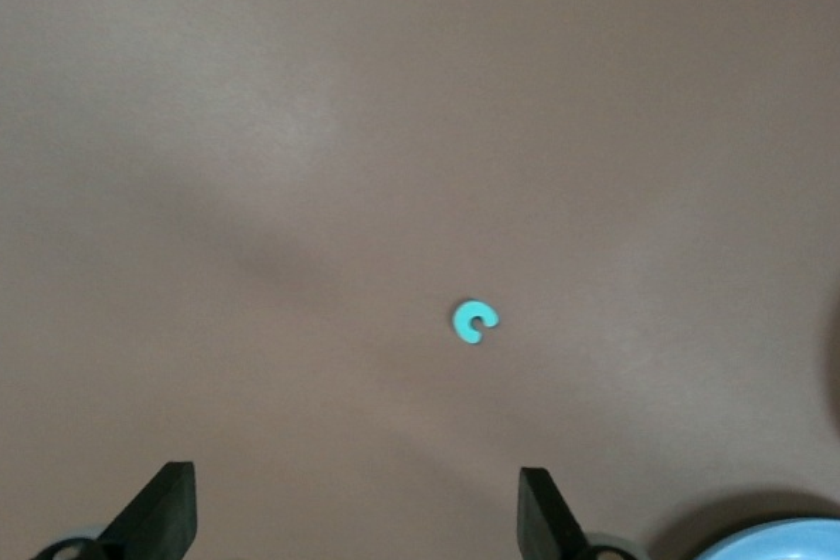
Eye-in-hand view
camera-to-blue plate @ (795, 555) distance = 34.3 centimetres
gripper lateral delta to the blue plate = Right 26.4 centimetres
fingers-to-blue plate vertical offset, tool frame = Down 12.3 centimetres
